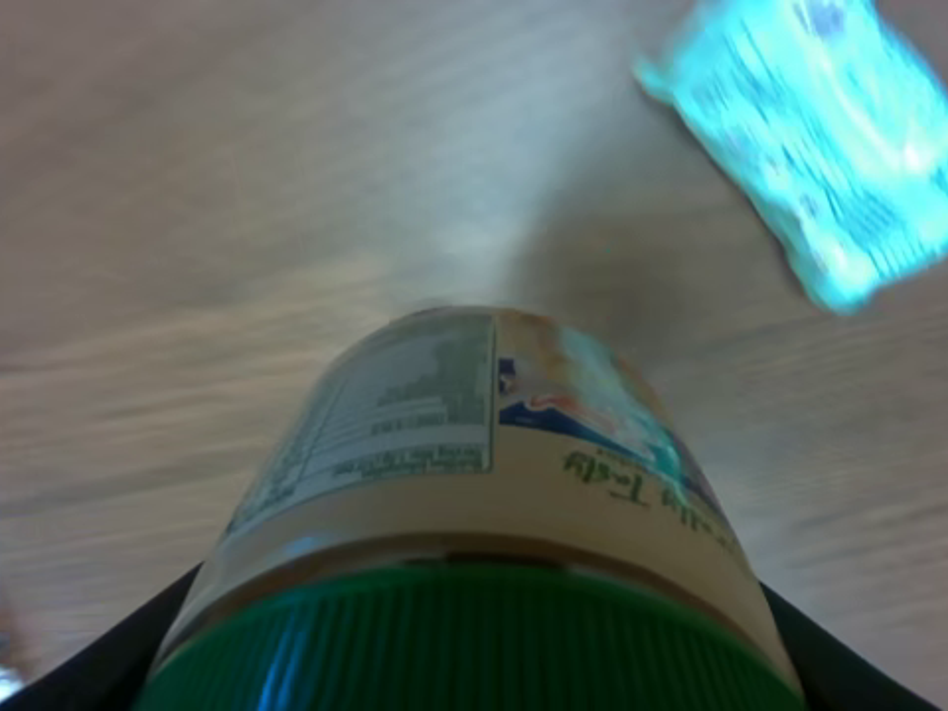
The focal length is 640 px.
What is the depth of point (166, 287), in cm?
29.7
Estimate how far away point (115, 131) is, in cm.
28.0
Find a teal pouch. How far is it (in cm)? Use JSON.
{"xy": [806, 95], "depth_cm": 22.4}
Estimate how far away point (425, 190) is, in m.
0.270
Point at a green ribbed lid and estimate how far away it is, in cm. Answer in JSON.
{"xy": [459, 634], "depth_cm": 5.0}
